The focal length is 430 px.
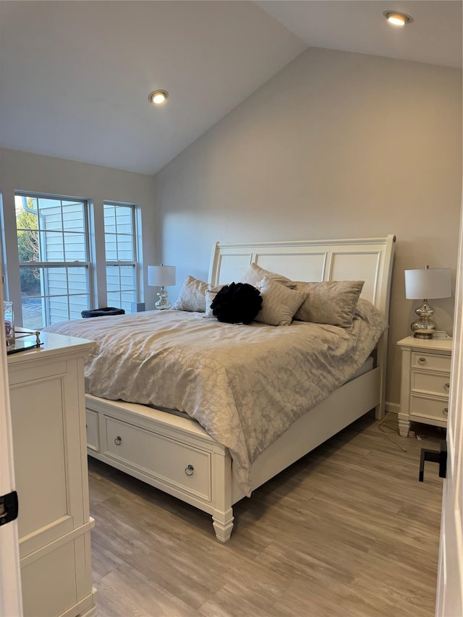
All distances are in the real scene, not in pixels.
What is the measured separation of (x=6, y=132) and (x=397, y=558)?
4.14 meters

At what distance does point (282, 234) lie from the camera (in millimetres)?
4266

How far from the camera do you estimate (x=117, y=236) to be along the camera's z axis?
16.8ft

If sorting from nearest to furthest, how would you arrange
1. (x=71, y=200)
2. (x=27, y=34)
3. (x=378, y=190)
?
(x=27, y=34) → (x=378, y=190) → (x=71, y=200)

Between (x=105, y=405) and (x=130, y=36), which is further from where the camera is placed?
(x=130, y=36)

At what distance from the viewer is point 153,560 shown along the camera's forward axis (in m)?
1.92

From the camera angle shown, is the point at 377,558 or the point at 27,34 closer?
the point at 377,558

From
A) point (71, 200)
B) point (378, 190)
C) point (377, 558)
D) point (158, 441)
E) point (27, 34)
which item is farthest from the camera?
point (71, 200)

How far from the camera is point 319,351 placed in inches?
105

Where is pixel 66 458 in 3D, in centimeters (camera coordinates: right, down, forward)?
(-54, 49, 141)

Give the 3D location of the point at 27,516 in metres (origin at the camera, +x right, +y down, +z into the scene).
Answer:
(-0.62, 0.63, 1.30)

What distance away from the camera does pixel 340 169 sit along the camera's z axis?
12.6 feet

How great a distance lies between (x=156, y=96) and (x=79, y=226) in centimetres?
160

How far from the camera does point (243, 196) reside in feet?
14.9

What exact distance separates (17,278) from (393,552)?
368 centimetres

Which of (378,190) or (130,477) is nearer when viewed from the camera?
(130,477)

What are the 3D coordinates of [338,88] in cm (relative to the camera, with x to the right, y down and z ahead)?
(93, -192, 377)

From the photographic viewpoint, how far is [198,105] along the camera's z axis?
431 centimetres

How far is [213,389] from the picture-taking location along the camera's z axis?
2033mm

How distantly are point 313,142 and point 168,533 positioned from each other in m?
3.39

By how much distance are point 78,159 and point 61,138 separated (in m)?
0.40

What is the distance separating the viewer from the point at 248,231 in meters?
4.52

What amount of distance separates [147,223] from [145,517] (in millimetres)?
3800
